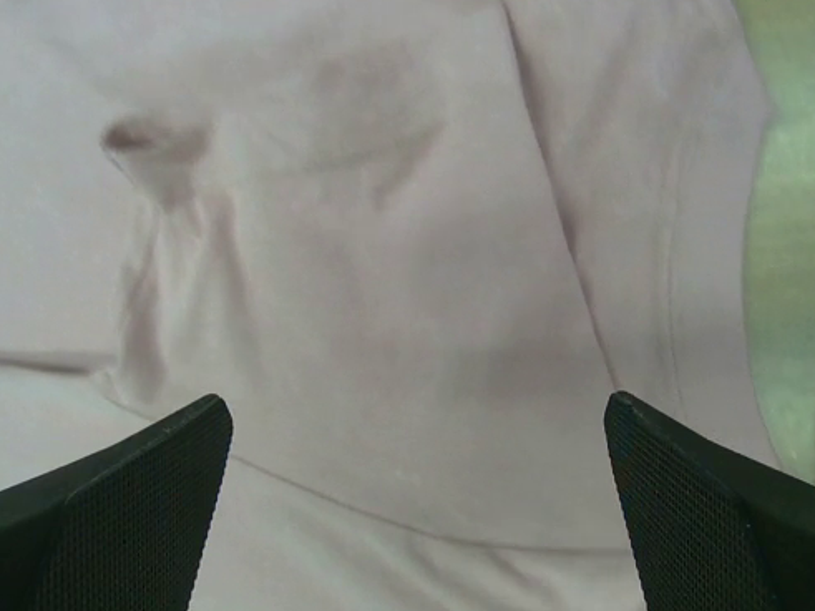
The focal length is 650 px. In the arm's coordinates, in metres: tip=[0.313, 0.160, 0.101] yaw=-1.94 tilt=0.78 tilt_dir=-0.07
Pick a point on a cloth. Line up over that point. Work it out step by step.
Cloth: pixel (437, 163)
Spot straight below the gripper: (491, 346)
Gap right in the picture ~ -0.018 m
Gap up in the picture ~ 0.064 m
Picture right, in the arm's axes = (cos(yaw), sin(yaw)) = (cos(-1.94), sin(-1.94)) = (-0.361, -0.933)
Picture up, in the arm's axes = (-sin(yaw), cos(yaw)) = (0.933, -0.361)
Move = gap right * picture right + gap up * picture up = -0.018 * (-0.361, -0.933) + 0.064 * (0.933, -0.361) = (0.066, -0.006) m
New position = tip + move = (0.313, 0.160) + (0.066, -0.006) = (0.379, 0.154) m
Length of the move = sqrt(0.066**2 + (-0.006)**2) = 0.066 m
Lined up already (within 0.02 m)? 0.066 >= 0.02, so no
